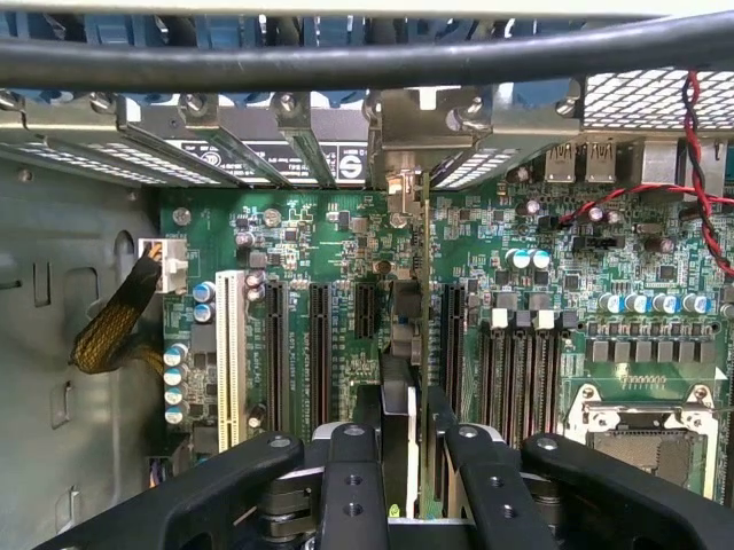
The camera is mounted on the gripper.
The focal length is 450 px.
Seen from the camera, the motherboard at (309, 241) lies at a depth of 21.1 centimeters.
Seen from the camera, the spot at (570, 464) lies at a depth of 9.5 centimeters.
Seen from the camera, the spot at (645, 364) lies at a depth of 21.6 centimeters.
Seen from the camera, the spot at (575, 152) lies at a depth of 19.2 centimeters.
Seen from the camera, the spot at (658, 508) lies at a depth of 7.8 centimeters.
